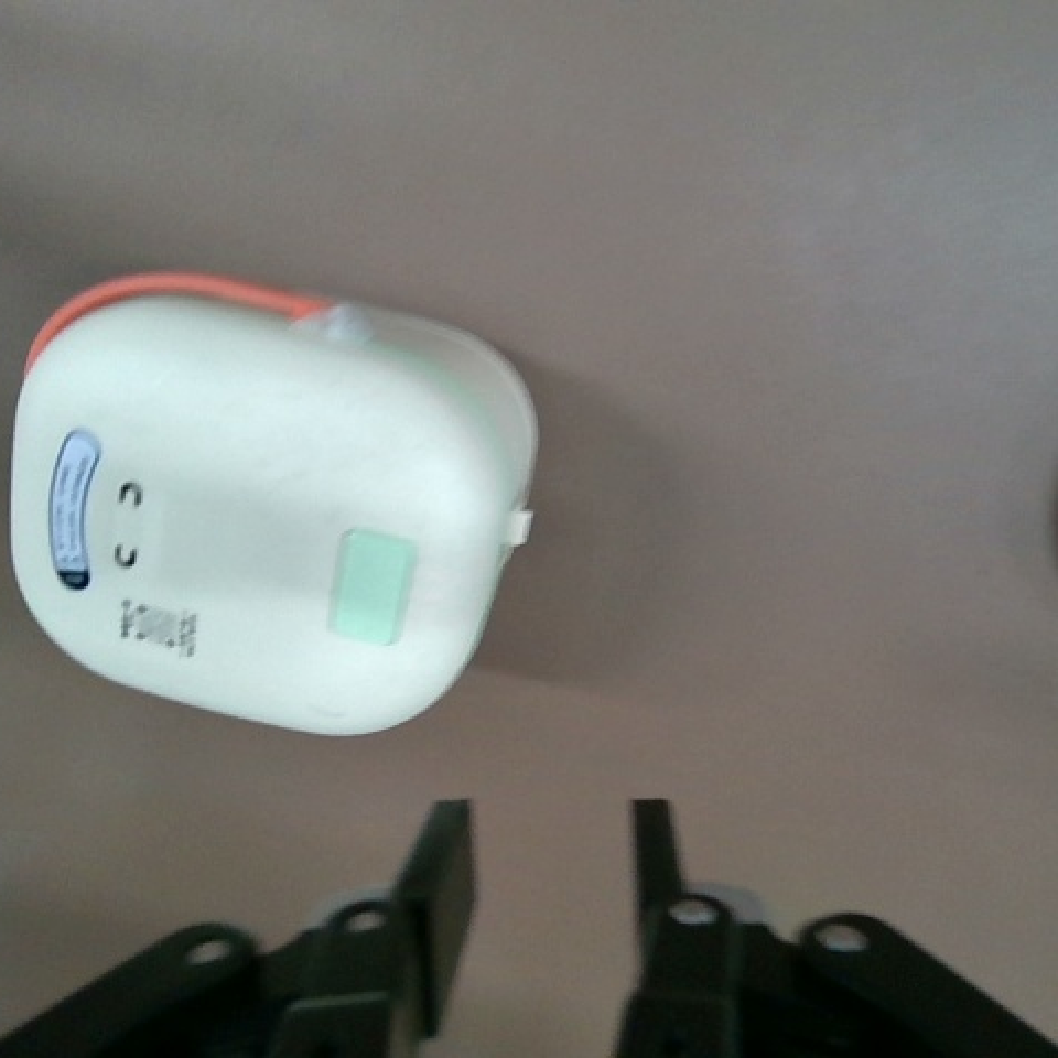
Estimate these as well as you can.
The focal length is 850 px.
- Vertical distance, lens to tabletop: 47.6 cm
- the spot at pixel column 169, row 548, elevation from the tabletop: 18.3 cm
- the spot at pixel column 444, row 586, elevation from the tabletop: 17.5 cm
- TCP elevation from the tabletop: 34.6 cm
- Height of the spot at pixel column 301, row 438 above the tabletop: 18.1 cm
